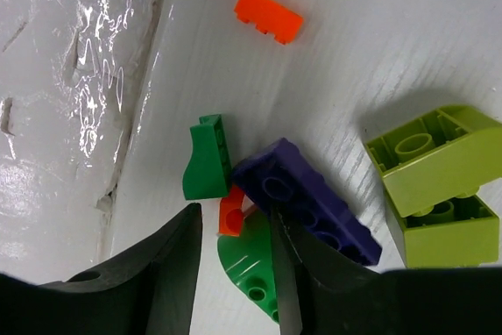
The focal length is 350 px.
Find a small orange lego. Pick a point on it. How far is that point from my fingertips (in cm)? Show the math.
Where the fingertips would meet: pixel (235, 209), depth ≈ 14.9 cm
Small orange lego: pixel (255, 8), depth ≈ 12.3 cm
Forward = object depth − fingertip depth = 12.3 − 14.9 = -2.6 cm
Right of the fingertips ≈ 0.8 cm
Down from the fingertips ≈ -7.5 cm
Straight-line distance = √(forward² + right² + down²) = √((-2.6)² + 0.8² + (-7.5)²) = 8.0 cm
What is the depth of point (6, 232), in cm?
18.2
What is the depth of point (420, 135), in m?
0.127
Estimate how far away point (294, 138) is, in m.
0.146
